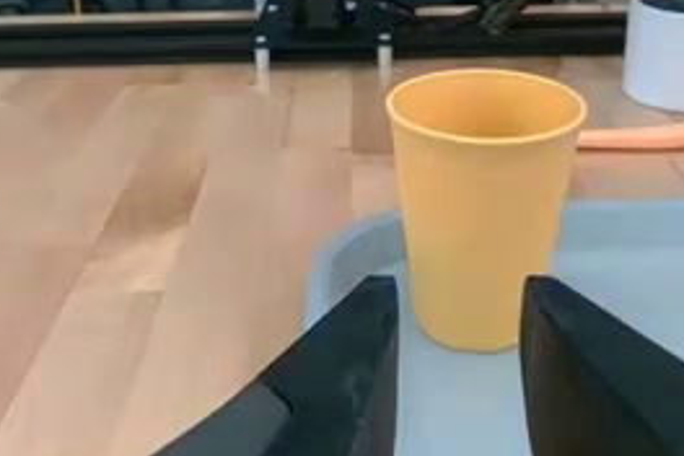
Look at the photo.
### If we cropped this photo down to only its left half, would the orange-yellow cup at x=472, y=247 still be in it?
no

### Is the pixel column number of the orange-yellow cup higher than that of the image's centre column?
yes

